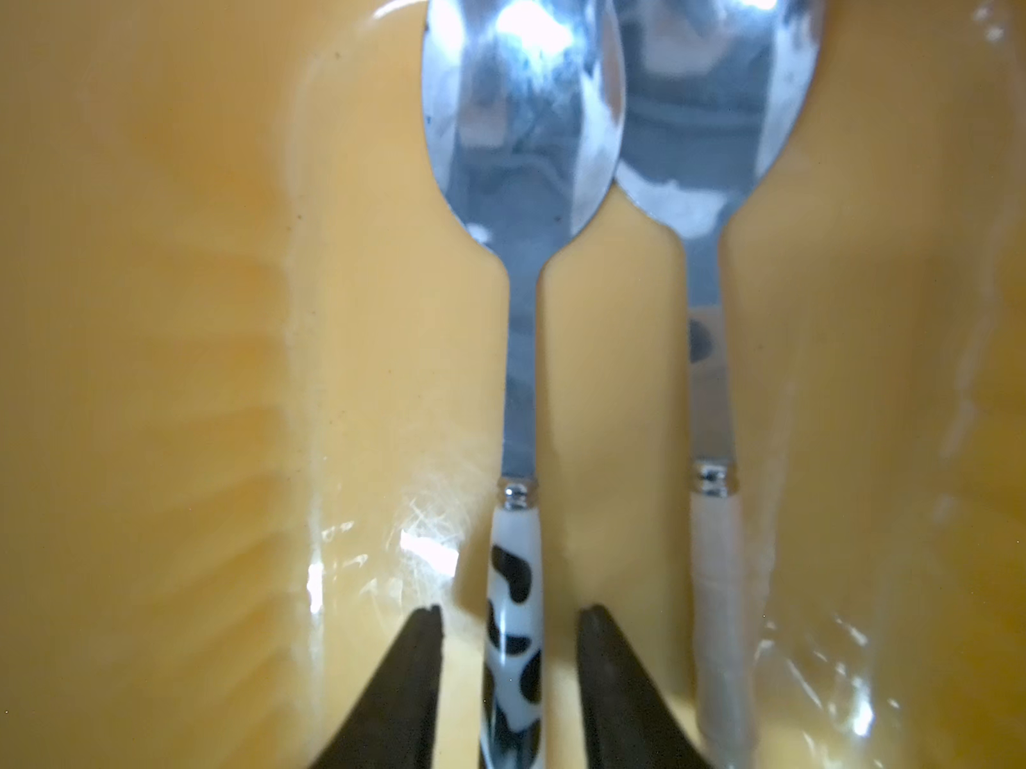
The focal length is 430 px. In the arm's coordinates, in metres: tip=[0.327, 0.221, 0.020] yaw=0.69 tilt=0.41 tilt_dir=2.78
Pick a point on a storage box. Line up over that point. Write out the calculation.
Storage box: pixel (107, 333)
Going straight down, the gripper lands at: (512, 628)
Offset right in the picture ~ -0.059 m
Offset up in the picture ~ 0.060 m
Picture right, in the arm's axes = (cos(yaw), sin(yaw)) = (cos(0.69), sin(0.69)) = (0.771, 0.637)
Picture up, in the arm's axes = (-sin(yaw), cos(yaw)) = (-0.637, 0.771)
Move = offset right * picture right + offset up * picture up = -0.059 * (0.771, 0.637) + 0.060 * (-0.637, 0.771) = (-0.084, 0.009) m
Target = tip + move = (0.327, 0.221) + (-0.084, 0.009) = (0.243, 0.230) m
Length of the move = sqrt((-0.084)**2 + 0.009**2) = 0.084 m
Lined up before moving (within 0.02 m)? 0.084 >= 0.02, so no
